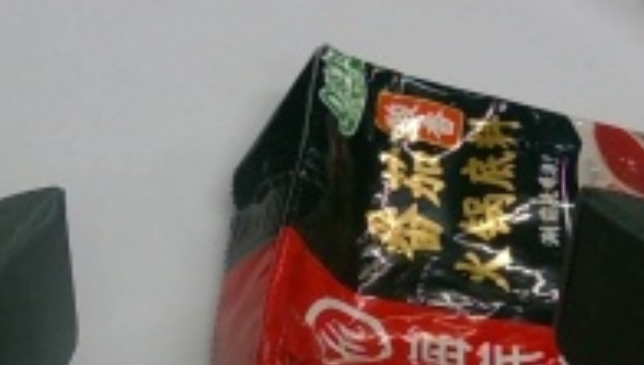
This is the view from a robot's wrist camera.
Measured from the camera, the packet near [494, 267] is 22 cm away.
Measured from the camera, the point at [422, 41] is 34 cm away.
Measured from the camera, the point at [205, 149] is 27 cm away.
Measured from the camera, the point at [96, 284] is 21 cm away.
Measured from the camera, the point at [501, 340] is 20 cm away.
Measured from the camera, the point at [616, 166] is 25 cm away.
